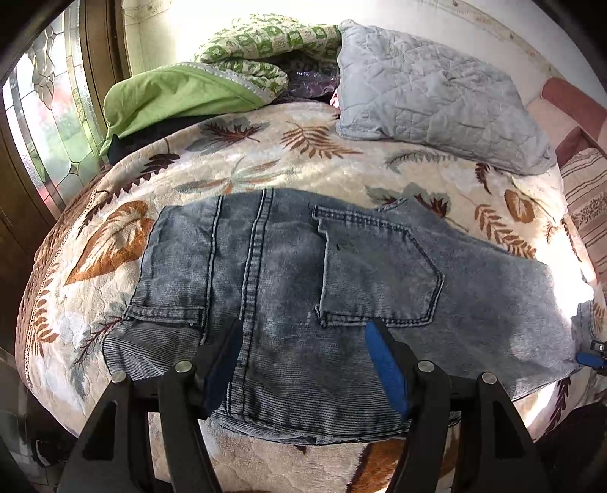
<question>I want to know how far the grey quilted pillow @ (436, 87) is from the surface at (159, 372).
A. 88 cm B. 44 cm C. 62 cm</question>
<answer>C.</answer>
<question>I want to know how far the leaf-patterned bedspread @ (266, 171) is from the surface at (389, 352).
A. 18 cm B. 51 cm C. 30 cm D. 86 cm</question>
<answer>C.</answer>
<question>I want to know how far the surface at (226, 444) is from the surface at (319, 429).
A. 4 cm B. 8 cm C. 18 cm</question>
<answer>B.</answer>
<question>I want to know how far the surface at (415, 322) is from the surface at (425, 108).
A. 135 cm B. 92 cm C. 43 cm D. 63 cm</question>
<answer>C.</answer>
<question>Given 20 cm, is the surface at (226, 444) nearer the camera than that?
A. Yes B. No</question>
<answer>A.</answer>
